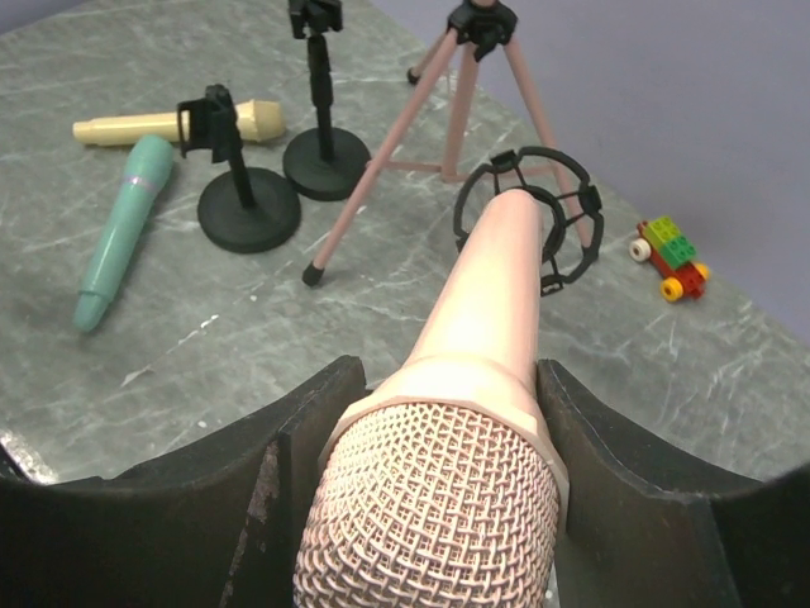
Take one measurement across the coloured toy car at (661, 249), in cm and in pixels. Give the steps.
Physical size ≈ 11.6 cm
Edge pixels: (641, 223), (698, 297)
Size in pixels = √((698 − 641)² + (297 − 223)²) = 93 px
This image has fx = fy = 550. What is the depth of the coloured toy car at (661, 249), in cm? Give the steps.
Depth = focal length × physical size / size in pixels = 550 × 11.6 / 93 = 68.6 cm
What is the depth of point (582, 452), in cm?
8.8
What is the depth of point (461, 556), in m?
0.08
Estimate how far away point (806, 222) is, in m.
0.60
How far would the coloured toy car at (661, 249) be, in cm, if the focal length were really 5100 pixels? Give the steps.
Depth = focal length × physical size / size in pixels = 5100 × 11.6 / 93 = 636.1 cm
